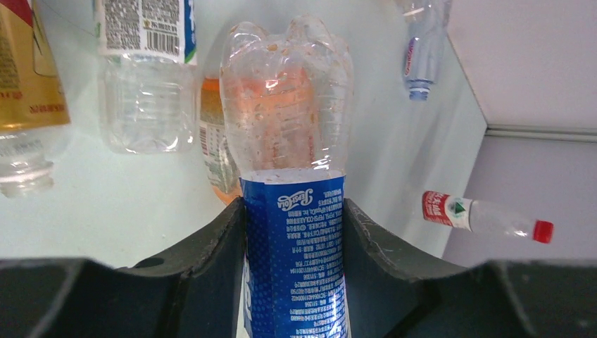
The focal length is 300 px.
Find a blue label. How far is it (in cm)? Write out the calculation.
Pixel: (295, 276)
Edge pixels: (247, 259), (341, 257)
Size in pixels = sqrt((341 - 247)^2 + (259 - 257)^2) = 94 px
Physical size ≈ 4.1 cm
Depth = focal length * physical size / size in pixels = 300 * 4.1 / 94 = 13.1 cm
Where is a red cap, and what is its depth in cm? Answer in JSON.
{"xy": [543, 227], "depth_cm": 43.1}
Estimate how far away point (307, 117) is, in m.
0.128
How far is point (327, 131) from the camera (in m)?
0.131
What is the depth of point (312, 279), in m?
0.122
